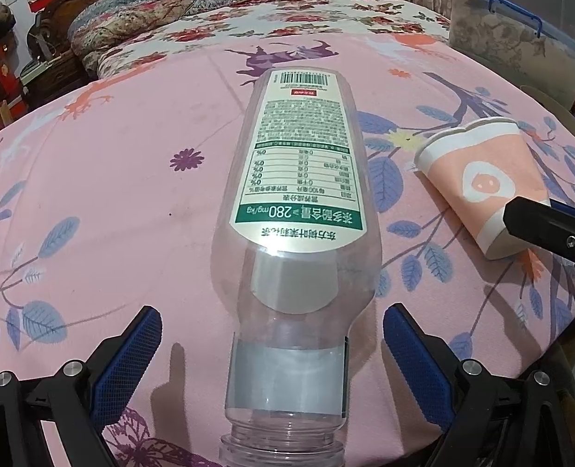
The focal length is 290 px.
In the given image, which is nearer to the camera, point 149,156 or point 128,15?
point 149,156

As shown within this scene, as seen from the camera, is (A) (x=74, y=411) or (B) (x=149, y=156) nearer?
(A) (x=74, y=411)

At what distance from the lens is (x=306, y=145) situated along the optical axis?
10.7 centimetres

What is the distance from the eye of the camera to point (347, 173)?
0.101 m

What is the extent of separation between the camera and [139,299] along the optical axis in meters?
0.135

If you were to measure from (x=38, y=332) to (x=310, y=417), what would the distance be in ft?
0.544

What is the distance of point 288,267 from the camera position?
3.24 inches

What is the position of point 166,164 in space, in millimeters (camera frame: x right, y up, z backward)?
(-91, 52, -198)

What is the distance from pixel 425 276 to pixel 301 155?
0.098 metres

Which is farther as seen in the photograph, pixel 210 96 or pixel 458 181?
pixel 210 96

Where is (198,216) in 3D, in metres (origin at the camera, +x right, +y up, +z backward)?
(-0.054, 0.010, -0.167)

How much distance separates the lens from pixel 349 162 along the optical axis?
10.4 centimetres

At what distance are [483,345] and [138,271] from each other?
0.198 meters

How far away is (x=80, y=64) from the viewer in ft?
3.741

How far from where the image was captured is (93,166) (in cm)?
20.5

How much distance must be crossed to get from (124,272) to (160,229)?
1.38 inches

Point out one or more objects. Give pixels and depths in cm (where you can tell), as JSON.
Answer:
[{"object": "pink floral tabletop", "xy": [105, 181], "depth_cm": 19.1}, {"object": "empty clear plastic bottle", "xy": [296, 209]}, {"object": "cup", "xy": [481, 181], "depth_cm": 14.2}, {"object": "bed", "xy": [207, 9], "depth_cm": 105.0}]

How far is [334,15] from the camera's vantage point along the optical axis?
0.863 m
